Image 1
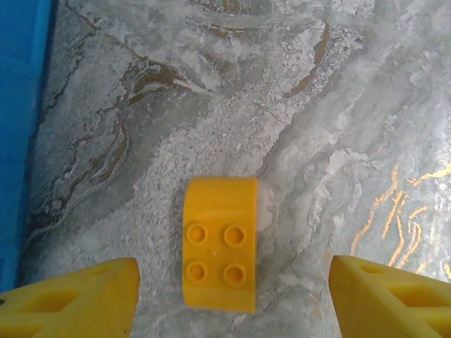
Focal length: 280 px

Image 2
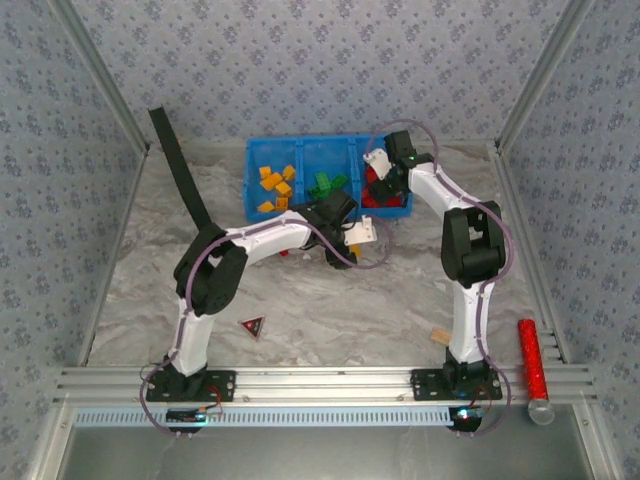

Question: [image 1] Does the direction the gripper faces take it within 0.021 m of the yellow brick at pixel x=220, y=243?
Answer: Yep

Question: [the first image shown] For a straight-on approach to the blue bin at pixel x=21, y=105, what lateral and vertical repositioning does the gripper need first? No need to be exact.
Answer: 0.10 m left, 0.04 m up

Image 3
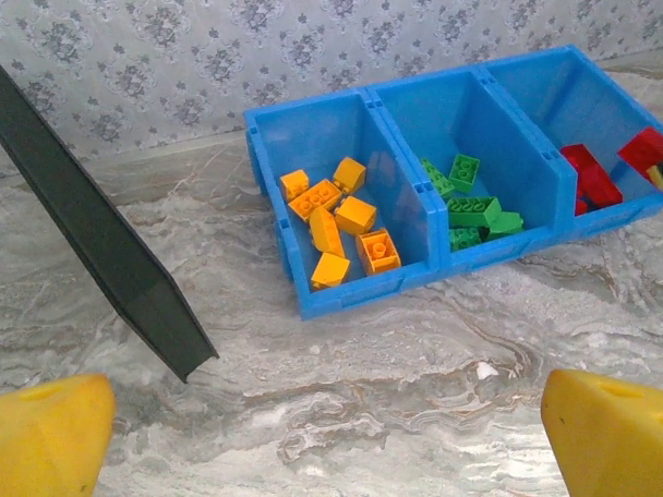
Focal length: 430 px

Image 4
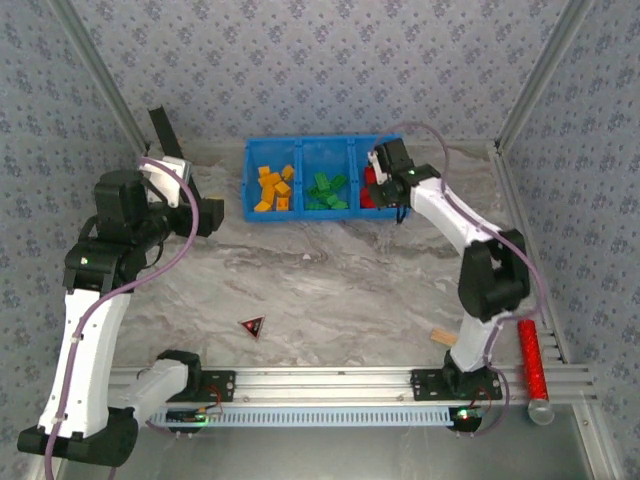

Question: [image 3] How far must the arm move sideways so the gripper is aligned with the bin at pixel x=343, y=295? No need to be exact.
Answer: 0.02 m right

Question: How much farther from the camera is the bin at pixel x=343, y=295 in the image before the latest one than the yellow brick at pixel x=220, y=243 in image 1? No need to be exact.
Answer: 0.32 m

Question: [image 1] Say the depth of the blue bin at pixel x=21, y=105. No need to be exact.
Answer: 0.12 m

